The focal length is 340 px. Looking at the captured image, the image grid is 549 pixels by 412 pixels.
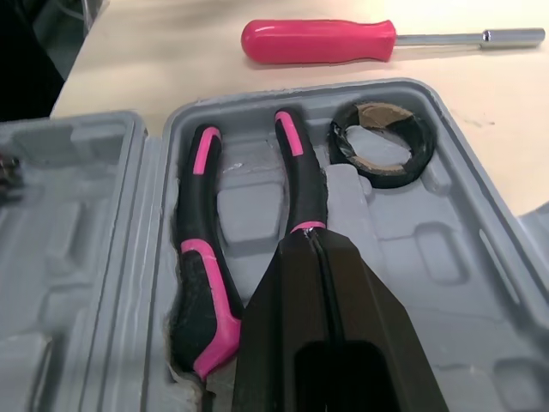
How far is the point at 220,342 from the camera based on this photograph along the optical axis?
0.10 meters

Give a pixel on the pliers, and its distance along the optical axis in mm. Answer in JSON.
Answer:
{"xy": [196, 257], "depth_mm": 114}

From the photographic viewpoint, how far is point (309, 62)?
206mm

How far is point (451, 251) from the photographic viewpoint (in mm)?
118

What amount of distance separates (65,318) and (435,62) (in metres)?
0.23

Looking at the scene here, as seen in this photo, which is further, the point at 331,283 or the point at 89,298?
the point at 89,298

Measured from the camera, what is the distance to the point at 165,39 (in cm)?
23.5

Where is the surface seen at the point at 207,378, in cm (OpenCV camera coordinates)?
(-2.0, 5.1, 9.8)

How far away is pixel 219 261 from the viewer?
0.12 metres

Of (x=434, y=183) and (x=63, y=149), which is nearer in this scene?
(x=434, y=183)

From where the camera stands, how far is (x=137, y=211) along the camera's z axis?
12.7 centimetres

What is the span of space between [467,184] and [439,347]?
0.205ft

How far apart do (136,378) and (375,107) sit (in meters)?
0.14

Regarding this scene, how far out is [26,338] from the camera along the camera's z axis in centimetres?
10.6

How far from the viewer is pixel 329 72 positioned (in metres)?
0.20

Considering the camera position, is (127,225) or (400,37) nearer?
(127,225)

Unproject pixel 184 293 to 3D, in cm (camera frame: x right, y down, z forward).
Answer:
(-3.0, 2.8, 10.9)
